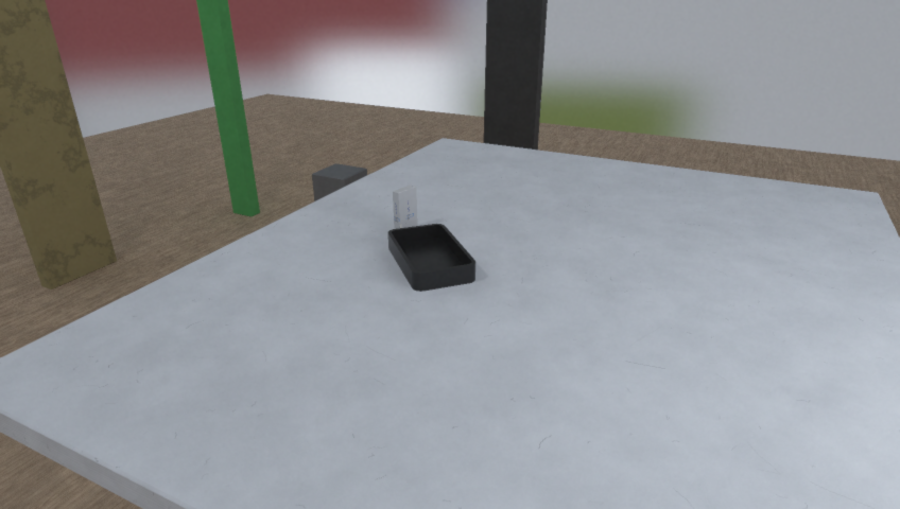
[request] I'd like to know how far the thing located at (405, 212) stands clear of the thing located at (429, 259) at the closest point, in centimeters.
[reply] 2.7
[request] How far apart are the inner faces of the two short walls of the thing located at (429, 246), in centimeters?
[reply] 12.0
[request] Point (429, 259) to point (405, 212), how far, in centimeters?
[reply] 9.9
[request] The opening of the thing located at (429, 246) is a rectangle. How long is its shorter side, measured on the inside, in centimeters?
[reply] 6.6
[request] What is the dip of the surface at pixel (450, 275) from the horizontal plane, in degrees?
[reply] 89
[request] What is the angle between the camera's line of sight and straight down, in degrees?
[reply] 64
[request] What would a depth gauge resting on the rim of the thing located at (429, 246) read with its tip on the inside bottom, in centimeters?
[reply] 1.8
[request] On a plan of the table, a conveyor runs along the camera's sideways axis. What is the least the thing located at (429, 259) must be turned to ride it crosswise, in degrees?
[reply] 19
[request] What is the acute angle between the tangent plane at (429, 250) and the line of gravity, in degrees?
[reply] 90
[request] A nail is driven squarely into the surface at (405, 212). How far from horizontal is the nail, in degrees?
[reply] 0
